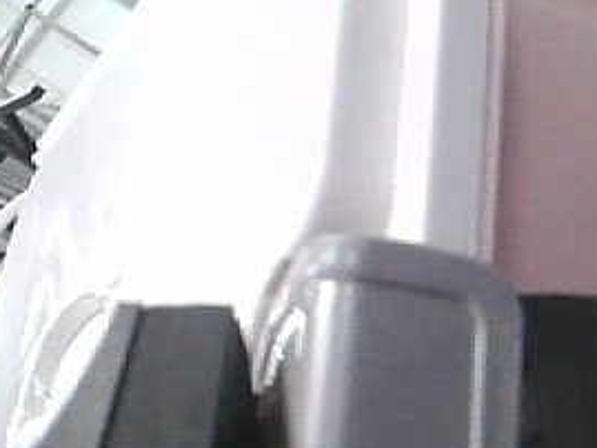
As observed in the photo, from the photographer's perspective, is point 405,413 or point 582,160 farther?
point 582,160

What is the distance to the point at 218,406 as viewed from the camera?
0.306 ft

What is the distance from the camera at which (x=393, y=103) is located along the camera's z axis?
13.5 centimetres

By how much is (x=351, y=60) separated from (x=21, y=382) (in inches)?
5.48

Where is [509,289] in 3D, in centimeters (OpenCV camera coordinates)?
(1.9, 0.6, 10.0)

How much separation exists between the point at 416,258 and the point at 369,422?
16 millimetres

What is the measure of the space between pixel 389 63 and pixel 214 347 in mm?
53

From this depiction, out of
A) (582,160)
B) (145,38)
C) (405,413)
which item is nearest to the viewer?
(405,413)

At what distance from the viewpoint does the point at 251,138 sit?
0.165 m

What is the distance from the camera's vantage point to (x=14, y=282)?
0.299m

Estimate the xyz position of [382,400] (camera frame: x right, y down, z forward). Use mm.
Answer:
(7, 14, 93)

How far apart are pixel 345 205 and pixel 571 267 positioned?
0.031 m

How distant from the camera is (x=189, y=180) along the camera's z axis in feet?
0.615

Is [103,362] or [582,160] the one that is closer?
[103,362]

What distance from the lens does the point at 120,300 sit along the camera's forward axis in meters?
0.208

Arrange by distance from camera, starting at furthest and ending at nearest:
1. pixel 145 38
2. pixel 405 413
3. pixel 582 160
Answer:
1. pixel 145 38
2. pixel 582 160
3. pixel 405 413

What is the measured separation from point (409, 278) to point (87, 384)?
0.029 m

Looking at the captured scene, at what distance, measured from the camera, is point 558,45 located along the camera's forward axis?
5.90 inches

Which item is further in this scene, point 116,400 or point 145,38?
point 145,38

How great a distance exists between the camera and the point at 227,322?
0.103m

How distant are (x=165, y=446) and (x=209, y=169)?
0.310 ft

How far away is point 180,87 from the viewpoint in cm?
21.2

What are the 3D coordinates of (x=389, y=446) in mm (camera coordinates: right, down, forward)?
(7, 18, 92)
